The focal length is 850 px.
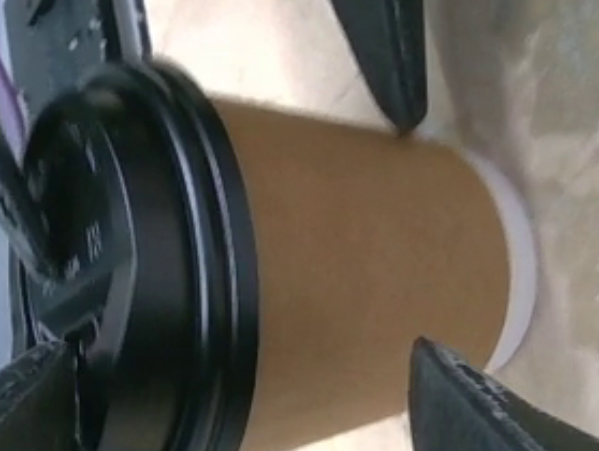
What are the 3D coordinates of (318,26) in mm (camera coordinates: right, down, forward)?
(6, -61, 263)

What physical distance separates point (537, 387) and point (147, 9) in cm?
24.9

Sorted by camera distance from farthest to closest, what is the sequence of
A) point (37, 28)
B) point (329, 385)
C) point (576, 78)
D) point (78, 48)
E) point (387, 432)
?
point (37, 28) > point (78, 48) > point (387, 432) > point (576, 78) > point (329, 385)

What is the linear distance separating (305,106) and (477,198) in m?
0.10

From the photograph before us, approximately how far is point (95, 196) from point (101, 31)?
27.4cm

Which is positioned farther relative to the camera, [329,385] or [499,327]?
[499,327]

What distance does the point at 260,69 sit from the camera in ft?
0.96

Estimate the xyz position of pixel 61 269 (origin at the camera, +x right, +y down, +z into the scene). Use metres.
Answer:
(-0.046, 0.009, 0.162)

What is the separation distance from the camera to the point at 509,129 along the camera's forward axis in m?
0.20

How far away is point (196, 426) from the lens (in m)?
0.14

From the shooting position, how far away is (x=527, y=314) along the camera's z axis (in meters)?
0.20

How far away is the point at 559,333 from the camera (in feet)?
0.62

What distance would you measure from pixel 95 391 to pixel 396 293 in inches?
2.38

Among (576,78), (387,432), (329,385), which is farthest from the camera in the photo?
(387,432)

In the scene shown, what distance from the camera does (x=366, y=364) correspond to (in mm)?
162

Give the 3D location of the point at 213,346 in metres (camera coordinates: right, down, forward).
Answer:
(-0.014, 0.020, 0.137)

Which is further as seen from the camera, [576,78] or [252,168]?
[576,78]

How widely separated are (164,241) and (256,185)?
0.02 m

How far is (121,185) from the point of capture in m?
0.14

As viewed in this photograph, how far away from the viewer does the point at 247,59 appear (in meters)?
0.30

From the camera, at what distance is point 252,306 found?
0.14m

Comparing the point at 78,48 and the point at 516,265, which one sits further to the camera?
the point at 78,48

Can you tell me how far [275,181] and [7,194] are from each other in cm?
5.0
